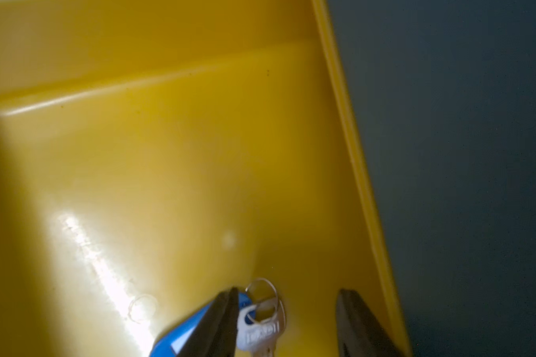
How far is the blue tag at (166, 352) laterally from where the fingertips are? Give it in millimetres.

left by 50 mm

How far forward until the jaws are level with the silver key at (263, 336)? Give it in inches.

0.5 in

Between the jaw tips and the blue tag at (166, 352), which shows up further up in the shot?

the jaw tips

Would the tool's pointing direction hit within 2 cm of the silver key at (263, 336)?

no

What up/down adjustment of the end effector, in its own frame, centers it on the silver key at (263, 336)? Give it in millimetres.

down by 36 mm

